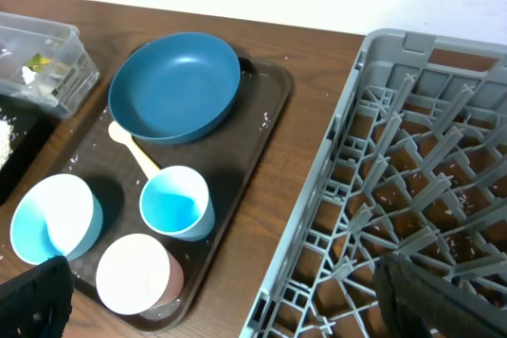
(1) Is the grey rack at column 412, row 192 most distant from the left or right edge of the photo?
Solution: left
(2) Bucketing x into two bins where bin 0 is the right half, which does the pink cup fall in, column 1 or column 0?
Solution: column 1
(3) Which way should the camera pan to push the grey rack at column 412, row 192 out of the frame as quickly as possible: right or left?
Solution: left
